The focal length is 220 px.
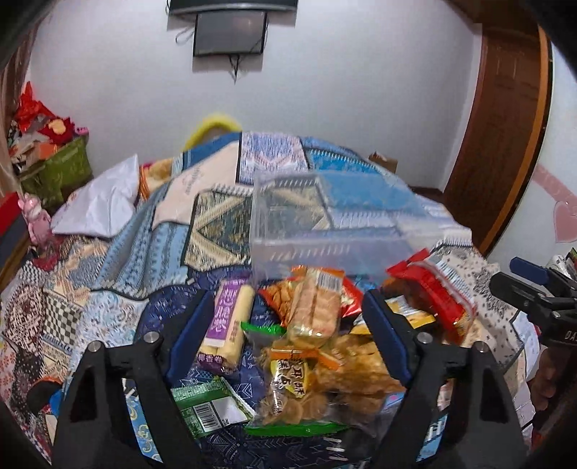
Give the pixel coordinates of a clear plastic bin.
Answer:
(325,224)

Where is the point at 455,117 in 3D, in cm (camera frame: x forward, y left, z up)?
(140.3, -153.3, 106.1)

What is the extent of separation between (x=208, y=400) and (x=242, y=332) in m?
0.07

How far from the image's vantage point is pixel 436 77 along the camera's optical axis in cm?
114.2

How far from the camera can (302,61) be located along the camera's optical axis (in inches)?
40.83

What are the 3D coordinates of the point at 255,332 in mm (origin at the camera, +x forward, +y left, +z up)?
(174, 29, -85)

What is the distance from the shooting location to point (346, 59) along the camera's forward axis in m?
1.05

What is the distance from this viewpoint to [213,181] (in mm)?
424

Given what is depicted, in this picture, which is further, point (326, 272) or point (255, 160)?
point (255, 160)

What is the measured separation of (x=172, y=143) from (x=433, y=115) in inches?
79.04

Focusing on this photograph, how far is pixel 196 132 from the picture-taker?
1.18 metres

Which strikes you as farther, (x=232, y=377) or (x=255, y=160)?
(x=255, y=160)

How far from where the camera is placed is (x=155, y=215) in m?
0.37

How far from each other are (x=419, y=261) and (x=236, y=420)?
241 millimetres

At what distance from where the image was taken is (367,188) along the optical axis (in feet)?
1.26

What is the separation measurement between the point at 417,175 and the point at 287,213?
190.4 centimetres

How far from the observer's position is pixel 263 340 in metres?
0.17

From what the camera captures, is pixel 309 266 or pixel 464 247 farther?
pixel 464 247

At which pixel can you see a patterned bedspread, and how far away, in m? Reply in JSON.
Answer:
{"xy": [108, 296], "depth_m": 0.223}
